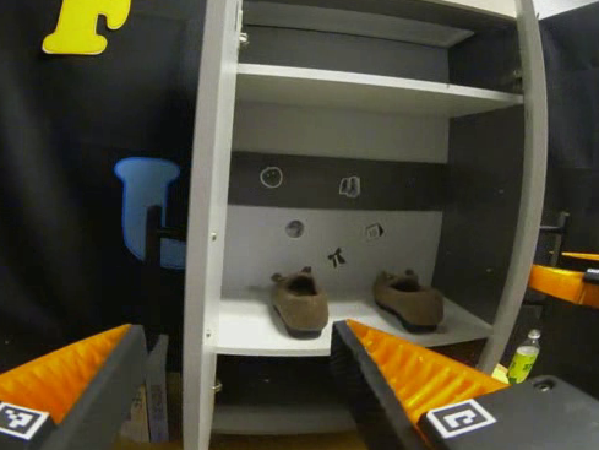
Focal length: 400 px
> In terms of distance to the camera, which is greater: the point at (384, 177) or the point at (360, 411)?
The point at (384, 177).
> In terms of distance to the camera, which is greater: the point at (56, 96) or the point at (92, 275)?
The point at (92, 275).
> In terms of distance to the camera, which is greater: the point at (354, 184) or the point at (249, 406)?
The point at (354, 184).
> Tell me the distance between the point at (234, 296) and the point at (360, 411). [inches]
~27.9 inches.
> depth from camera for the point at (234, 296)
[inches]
~31.5 inches.
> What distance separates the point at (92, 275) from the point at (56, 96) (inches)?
~21.5 inches.
